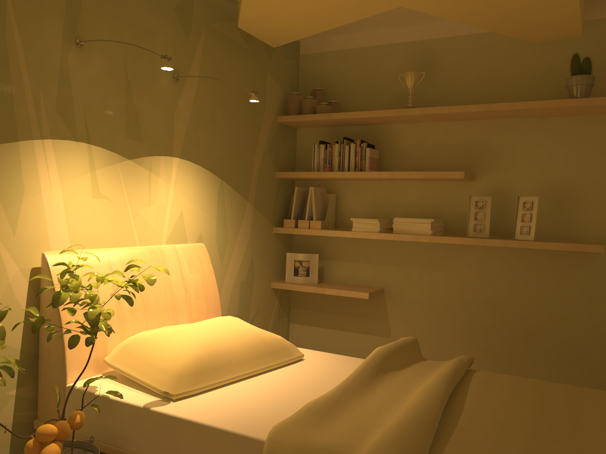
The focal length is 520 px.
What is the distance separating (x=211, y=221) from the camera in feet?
10.4

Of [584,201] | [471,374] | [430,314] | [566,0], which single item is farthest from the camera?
[430,314]

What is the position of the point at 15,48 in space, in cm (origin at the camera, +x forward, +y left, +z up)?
(203, 111, 69)

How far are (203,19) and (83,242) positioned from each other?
4.84ft

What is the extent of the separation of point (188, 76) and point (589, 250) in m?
2.36

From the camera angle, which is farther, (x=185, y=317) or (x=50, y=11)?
(x=185, y=317)

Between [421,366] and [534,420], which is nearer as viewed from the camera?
[534,420]

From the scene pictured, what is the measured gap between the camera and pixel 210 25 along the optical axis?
3065mm

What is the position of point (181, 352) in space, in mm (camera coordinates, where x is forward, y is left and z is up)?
(2079, 482, -498)

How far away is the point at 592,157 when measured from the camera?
312 centimetres

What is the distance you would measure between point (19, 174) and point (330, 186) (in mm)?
2274

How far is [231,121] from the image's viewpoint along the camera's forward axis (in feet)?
10.8

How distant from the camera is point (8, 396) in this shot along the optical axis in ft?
6.79

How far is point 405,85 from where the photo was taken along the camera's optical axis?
350cm

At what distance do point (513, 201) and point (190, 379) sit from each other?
2.33 metres

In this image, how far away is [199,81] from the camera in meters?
3.00

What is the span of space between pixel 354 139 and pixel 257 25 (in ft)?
3.80

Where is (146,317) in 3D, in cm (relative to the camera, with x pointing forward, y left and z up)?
(246, 73, -43)

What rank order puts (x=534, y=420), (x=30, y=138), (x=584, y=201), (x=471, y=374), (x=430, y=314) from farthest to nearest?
(x=430, y=314) > (x=584, y=201) > (x=471, y=374) > (x=30, y=138) > (x=534, y=420)

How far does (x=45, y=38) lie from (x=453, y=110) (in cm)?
223

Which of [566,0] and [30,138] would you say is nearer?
[30,138]

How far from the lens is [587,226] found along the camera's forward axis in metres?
3.13

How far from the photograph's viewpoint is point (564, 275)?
3.19 m
